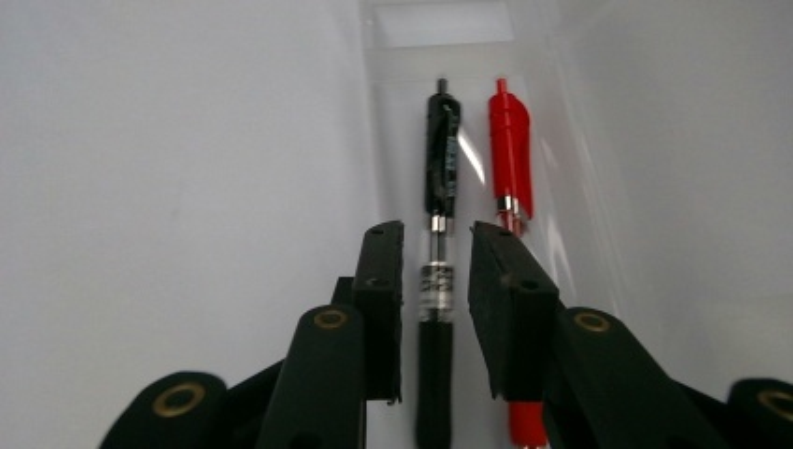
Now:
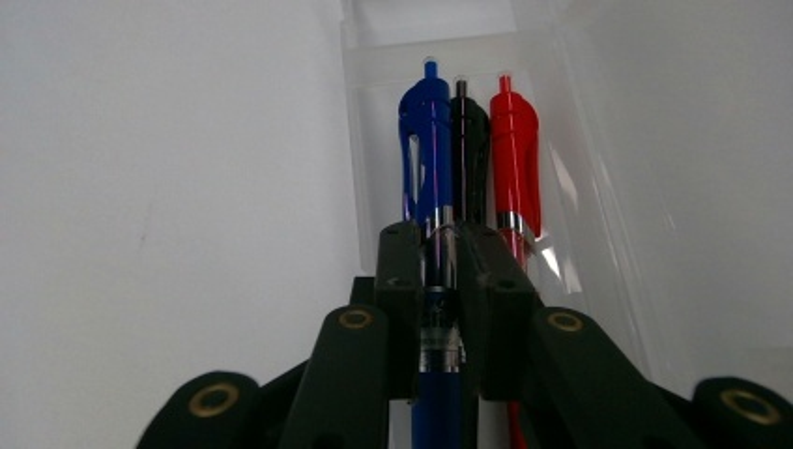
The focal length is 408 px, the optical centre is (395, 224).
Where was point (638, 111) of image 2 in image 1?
[617, 112]
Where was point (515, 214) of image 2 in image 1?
[511, 198]
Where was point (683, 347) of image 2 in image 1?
[651, 312]
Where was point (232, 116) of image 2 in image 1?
[260, 106]
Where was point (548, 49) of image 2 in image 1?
[541, 56]
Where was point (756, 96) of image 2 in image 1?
[715, 103]
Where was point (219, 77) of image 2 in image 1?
[247, 70]
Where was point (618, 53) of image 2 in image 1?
[600, 62]
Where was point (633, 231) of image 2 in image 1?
[611, 214]
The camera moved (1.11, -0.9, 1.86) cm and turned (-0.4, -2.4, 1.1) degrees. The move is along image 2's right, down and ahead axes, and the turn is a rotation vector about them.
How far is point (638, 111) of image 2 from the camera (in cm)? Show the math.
Match in image 1: (617, 112)
Lens distortion: small
With the camera's turn undone = (617, 112) rotated by (0.4, 2.4, -1.1) degrees = (638, 102)
Parallax in y = 102 - 111 = -9 px, too small to triangulate
Estimated depth ≈ 14.9 cm
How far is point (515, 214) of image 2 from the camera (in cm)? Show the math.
Match in image 1: (511, 198)
Lens distortion: small
With the camera's turn undone = (511, 198) rotated by (0.4, 2.4, -1.1) degrees = (529, 192)
Parallax in y = 192 - 214 = -22 px
Pixels from centre = 192 - 224 = -32 px
Depth = (focal length * move down - pixels from centre * move ahead) / parallax = (408 * (-0.9) - (-32) * 1.86) / (-22) = (-367.2 - (-59.52)) / (-22) = -307.68 / (-22) = 14.0 cm
